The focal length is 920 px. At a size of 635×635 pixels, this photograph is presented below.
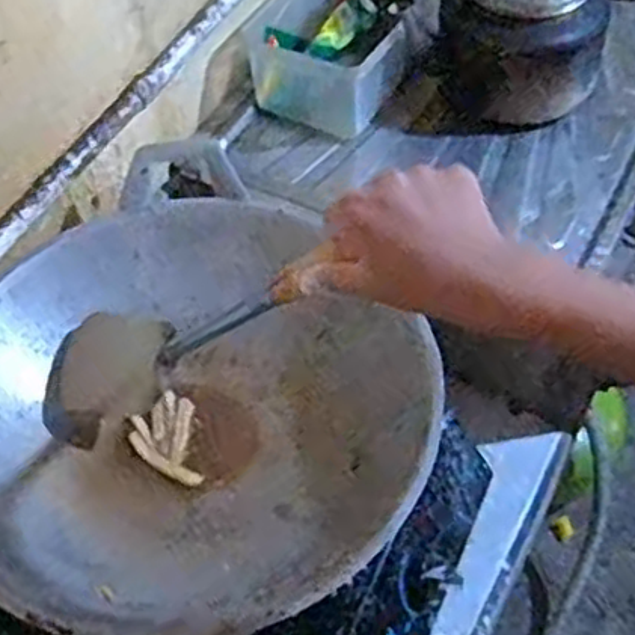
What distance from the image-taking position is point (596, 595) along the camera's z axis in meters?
1.45

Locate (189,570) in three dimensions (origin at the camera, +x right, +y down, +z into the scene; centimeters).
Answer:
(-9.3, 18.3, 66.7)

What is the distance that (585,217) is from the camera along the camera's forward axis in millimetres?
896

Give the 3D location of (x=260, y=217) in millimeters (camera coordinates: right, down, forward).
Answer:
(-51, -89, 809)

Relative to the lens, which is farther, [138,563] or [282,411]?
[282,411]

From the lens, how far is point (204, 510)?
730mm

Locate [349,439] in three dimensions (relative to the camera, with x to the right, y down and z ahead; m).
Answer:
(0.025, 0.099, 0.746)

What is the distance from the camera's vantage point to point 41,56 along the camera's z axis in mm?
743

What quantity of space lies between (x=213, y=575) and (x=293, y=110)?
0.52 meters

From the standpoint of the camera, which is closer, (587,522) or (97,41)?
(97,41)

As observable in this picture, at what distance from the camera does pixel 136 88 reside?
2.790ft

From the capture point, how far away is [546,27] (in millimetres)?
928

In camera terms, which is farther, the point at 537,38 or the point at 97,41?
the point at 537,38

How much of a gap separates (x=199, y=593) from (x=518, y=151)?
574 mm

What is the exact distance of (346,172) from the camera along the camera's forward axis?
979 millimetres

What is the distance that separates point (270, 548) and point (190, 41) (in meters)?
0.49

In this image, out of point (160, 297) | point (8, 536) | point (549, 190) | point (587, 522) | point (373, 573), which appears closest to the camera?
point (8, 536)

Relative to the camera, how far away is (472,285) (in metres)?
0.45

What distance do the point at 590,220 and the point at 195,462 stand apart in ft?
1.45

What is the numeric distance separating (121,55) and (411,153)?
331 millimetres

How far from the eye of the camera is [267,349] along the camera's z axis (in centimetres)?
82.0

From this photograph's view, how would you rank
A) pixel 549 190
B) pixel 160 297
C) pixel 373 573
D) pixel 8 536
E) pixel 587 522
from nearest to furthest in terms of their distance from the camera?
pixel 8 536 < pixel 373 573 < pixel 160 297 < pixel 549 190 < pixel 587 522

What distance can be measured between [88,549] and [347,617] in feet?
0.67
